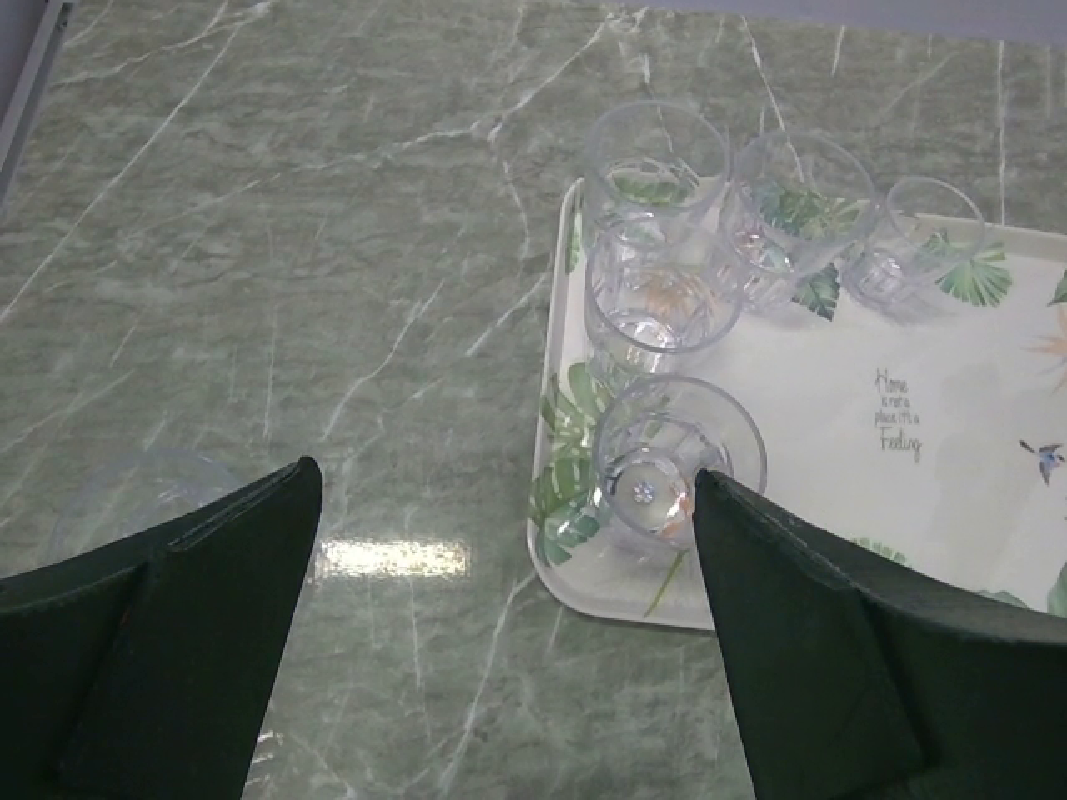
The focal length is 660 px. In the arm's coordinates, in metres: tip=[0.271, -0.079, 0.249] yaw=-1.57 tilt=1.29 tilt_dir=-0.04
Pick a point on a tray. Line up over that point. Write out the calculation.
Tray: pixel (894, 424)
Where the gripper would land: (470, 600)
Error right in the picture ≈ 0.269 m
Error up in the picture ≈ 0.115 m
Picture right, in the arm's axes = (cos(yaw), sin(yaw)) = (cos(-1.57), sin(-1.57)) = (0.001, -1.000)
Picture up, in the arm's axes = (-sin(yaw), cos(yaw)) = (1.000, 0.001)
Move = error right × picture right + error up × picture up = 0.269 × (0.001, -1.000) + 0.115 × (1.000, 0.001) = (0.115, -0.269) m
New position = tip + move = (0.271, -0.079) + (0.115, -0.269) = (0.386, -0.348) m
Length of the move = √(0.115² + (-0.269)²) = 0.293 m
Already lined up (within 0.02 m)? 0.293 ≥ 0.02, so no
